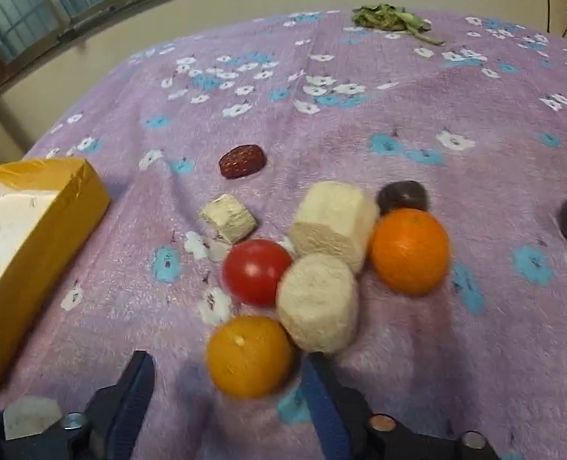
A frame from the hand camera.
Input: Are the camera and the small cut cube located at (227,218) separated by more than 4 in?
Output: yes
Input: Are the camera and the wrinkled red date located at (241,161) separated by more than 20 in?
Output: no
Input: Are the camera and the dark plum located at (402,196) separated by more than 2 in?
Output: yes
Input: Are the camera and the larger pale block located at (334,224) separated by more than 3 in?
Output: yes
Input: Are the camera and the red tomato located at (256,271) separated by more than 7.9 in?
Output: no
